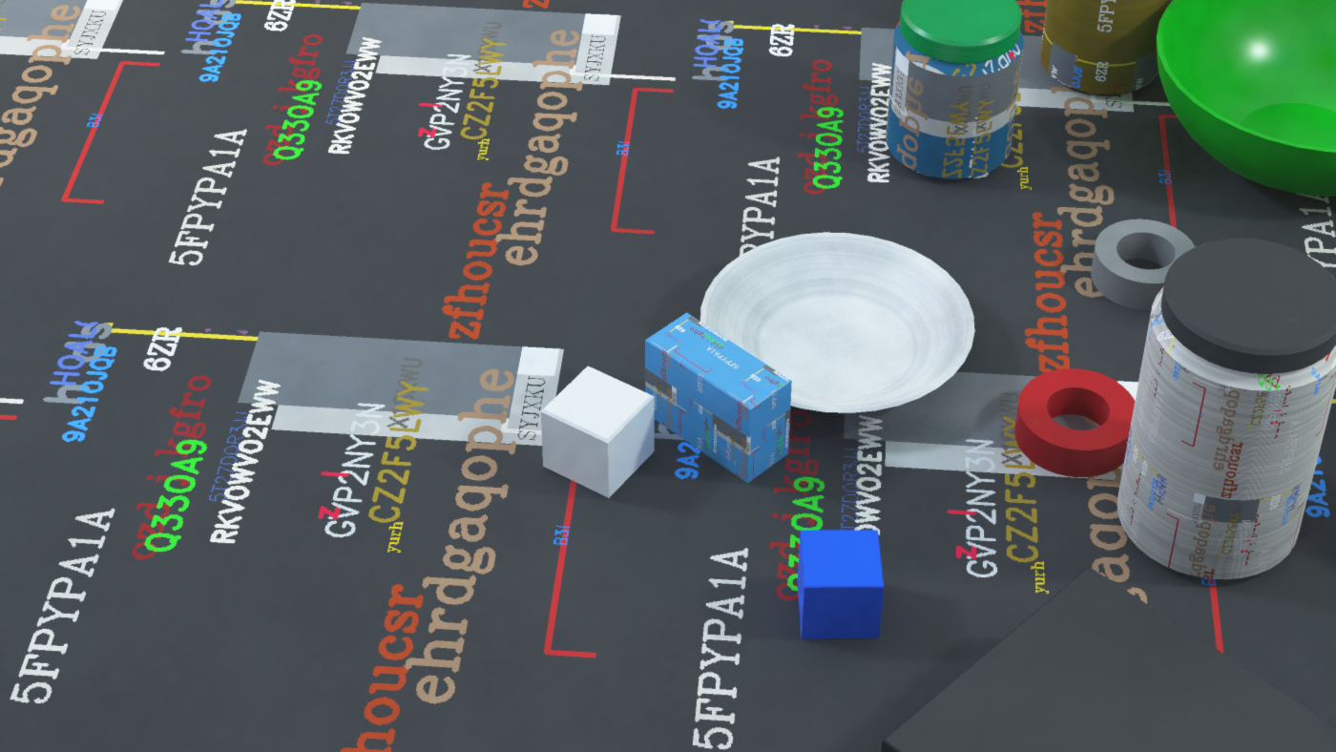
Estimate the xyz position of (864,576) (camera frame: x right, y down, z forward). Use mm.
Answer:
(91, 93, 1138)

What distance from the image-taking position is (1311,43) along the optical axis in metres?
1.478

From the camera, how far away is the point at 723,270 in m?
1.322

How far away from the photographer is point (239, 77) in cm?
149.0

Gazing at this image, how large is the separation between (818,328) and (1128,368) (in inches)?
6.49

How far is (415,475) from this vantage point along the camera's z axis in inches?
48.75

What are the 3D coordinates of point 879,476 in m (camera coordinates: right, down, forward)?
(0.106, 0.051, 1.239)

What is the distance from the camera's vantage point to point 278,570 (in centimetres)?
119.0

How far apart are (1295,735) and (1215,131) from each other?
0.424 metres

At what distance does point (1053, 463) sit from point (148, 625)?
0.452 metres

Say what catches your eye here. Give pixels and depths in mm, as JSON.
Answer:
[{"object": "jar", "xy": [954, 86], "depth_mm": 1366}]

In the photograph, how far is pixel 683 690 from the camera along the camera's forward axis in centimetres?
113.5

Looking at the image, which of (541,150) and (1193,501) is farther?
(541,150)

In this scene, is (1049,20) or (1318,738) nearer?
(1318,738)

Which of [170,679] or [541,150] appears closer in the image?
[170,679]

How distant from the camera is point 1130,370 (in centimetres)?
129.8

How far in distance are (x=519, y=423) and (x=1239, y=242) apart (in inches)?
14.71

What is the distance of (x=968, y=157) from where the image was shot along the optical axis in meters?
1.400
